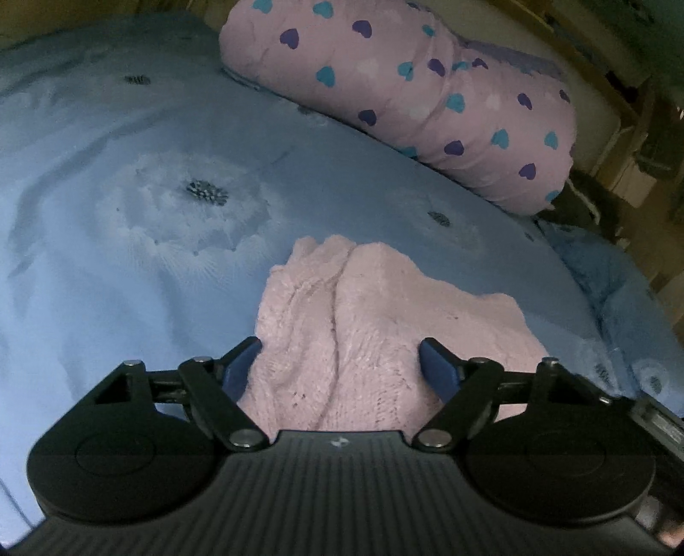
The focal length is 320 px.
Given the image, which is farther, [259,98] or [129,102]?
[259,98]

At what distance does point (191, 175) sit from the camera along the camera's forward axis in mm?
291

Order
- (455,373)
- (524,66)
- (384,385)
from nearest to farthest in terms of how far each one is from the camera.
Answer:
(455,373) → (384,385) → (524,66)

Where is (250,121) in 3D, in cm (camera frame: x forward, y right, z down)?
(46.0, -14.9, -24.0)

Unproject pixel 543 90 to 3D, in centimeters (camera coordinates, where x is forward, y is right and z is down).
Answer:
(56.7, 48.8, -43.7)

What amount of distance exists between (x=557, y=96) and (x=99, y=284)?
0.920m

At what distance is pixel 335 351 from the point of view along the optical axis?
0.498ft

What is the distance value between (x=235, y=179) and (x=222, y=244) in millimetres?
111

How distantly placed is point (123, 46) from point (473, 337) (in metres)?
0.974

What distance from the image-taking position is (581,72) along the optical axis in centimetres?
81.8

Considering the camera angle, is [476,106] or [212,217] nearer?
[212,217]

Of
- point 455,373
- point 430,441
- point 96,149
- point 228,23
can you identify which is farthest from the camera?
point 228,23

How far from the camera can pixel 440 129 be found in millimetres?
588

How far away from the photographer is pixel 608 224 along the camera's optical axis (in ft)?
2.945

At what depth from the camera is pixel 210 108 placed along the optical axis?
44.0 centimetres

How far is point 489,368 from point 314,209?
28.1 centimetres

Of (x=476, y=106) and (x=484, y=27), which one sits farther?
(x=484, y=27)

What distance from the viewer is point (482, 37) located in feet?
2.821

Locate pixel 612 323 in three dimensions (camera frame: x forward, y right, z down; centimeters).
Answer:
(48.7, 57.4, 11.4)

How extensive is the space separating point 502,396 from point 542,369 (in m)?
0.017

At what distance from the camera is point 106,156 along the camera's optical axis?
249 millimetres

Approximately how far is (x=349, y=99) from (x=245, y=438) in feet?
2.107

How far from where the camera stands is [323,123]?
591 millimetres
